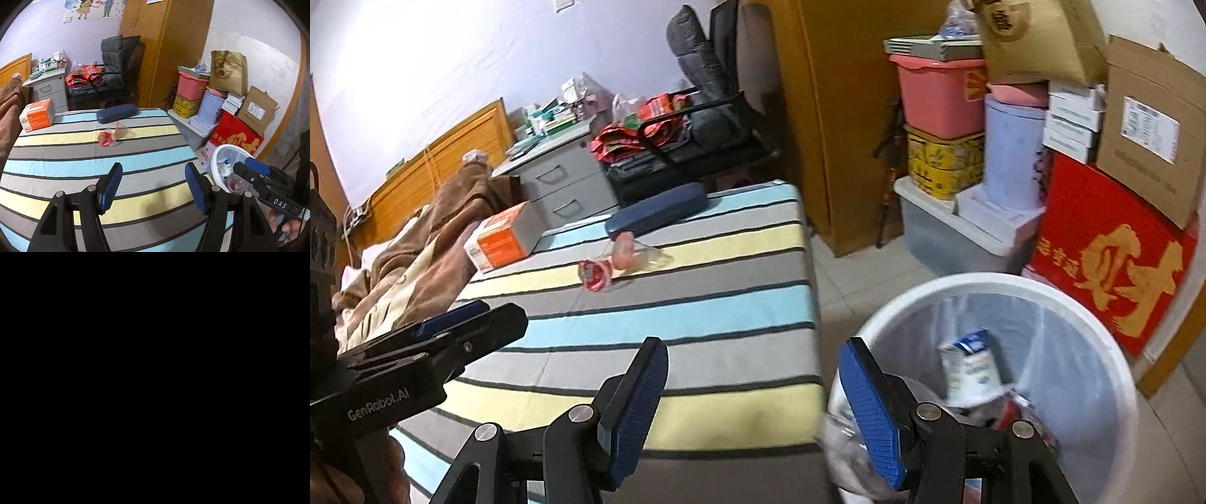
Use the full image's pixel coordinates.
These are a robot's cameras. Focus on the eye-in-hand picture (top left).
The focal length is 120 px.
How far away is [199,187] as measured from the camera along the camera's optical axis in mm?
78

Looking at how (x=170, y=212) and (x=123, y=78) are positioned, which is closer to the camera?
(x=170, y=212)

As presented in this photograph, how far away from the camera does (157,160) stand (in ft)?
0.899

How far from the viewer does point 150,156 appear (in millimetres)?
280

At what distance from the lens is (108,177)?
0.287 ft

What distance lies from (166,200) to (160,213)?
0.030m

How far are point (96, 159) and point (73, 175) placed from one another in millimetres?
65

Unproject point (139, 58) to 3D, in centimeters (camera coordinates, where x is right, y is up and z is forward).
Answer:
(-10.6, 60.3, 80.7)

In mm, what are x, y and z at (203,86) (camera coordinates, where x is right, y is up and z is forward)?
(401, 380, 831)

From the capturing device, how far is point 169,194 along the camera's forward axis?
0.211 meters

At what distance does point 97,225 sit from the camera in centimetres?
4.3

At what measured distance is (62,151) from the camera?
0.230 m

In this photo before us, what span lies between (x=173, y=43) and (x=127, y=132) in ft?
2.492

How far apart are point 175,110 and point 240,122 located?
0.564 m

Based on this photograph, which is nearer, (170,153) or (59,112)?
(170,153)

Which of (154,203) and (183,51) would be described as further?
(183,51)

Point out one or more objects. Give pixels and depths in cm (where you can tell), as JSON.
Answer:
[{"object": "clear plastic wrapper", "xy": [124, 132]}, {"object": "striped bed", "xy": [57, 166], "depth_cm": 19.6}, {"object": "crumpled red wrapper", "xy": [105, 138], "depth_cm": 26.9}, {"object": "dark blue case", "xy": [117, 115], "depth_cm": 35.7}, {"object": "orange box", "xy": [37, 117]}]

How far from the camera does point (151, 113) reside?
435 mm
